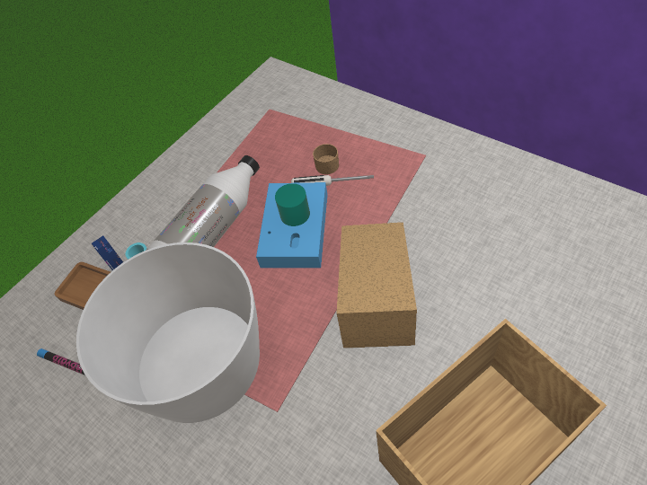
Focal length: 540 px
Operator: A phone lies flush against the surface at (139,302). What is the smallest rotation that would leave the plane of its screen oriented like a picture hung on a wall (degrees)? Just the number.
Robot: 10
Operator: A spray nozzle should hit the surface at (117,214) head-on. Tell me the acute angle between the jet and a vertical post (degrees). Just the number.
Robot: 0
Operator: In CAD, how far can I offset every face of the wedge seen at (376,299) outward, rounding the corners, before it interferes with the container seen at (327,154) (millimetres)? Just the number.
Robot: 103
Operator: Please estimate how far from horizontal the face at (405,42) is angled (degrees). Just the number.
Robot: 90
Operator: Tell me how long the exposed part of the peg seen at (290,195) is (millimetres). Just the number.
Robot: 41
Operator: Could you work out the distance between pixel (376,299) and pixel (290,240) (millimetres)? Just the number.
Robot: 179
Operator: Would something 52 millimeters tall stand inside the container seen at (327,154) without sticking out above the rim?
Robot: no
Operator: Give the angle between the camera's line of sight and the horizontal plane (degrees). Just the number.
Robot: 54
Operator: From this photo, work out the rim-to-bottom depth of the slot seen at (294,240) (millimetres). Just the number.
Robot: 10
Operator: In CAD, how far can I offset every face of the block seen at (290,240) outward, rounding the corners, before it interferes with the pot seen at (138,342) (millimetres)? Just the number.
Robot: 66
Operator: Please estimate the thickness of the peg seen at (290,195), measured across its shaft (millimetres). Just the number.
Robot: 42
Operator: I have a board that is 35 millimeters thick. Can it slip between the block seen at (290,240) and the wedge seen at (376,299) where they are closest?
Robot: no
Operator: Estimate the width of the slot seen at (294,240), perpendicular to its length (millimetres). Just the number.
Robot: 12
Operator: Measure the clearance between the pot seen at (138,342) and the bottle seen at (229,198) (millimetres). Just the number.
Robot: 24
